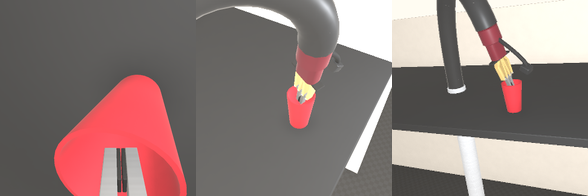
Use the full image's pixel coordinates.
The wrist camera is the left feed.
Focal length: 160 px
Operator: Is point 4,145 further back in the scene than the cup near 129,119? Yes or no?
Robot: yes
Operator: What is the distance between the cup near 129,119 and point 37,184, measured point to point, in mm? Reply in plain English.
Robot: 359 millimetres
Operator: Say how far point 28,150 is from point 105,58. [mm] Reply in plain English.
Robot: Just about 236 millimetres.
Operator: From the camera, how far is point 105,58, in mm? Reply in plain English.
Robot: About 175 millimetres from the camera.
